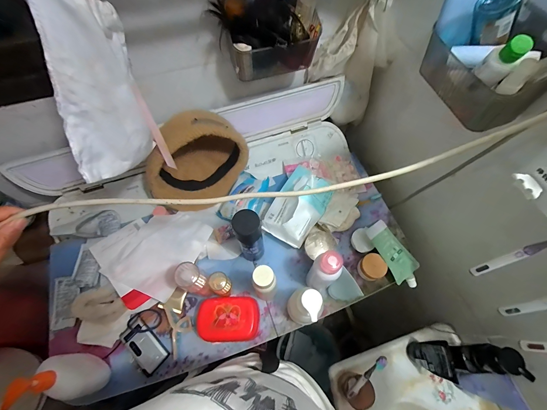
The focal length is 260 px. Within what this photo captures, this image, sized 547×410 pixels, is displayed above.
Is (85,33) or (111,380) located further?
(111,380)

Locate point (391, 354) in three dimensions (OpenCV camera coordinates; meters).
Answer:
(0.297, 0.377, 0.659)

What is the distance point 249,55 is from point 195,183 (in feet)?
1.11

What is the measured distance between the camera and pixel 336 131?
2.500 feet

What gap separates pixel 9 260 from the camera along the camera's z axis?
28.67 inches

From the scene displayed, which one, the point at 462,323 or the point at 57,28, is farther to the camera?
the point at 462,323

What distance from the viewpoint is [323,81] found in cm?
68.0

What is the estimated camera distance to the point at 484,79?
1.114 feet

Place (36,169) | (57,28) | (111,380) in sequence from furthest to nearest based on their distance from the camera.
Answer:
(36,169) > (111,380) > (57,28)

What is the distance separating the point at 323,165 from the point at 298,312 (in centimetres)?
39.4

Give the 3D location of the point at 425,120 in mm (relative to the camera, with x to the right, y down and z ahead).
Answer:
(440, -244, 758)

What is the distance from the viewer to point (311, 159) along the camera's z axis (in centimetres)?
73.9

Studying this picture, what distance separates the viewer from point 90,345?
55.4 cm

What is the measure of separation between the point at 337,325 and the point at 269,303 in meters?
0.97

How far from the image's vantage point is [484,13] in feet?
1.06

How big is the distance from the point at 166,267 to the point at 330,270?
1.157 feet

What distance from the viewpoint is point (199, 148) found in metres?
0.68

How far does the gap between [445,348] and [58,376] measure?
2.359ft

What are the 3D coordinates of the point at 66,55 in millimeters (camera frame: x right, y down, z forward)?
(-224, -162, 282)

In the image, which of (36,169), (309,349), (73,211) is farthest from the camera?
(309,349)

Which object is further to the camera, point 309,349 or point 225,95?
point 309,349

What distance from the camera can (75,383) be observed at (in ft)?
1.48

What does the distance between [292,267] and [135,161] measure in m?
0.41
